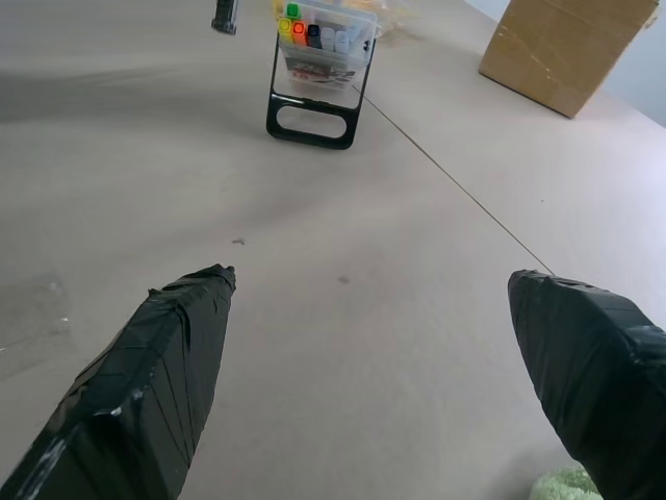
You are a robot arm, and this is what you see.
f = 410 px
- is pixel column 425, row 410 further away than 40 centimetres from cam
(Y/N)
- N
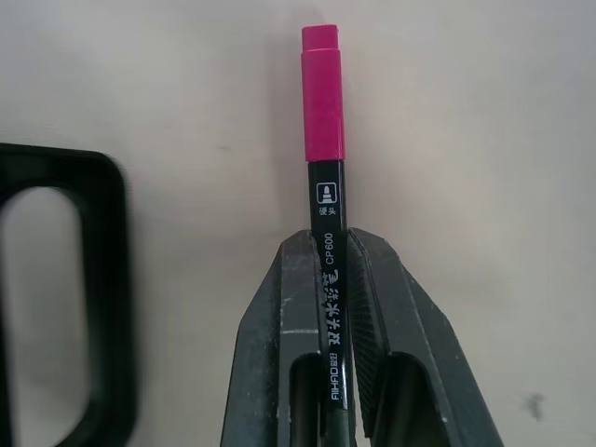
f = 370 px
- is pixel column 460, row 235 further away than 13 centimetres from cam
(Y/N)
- N
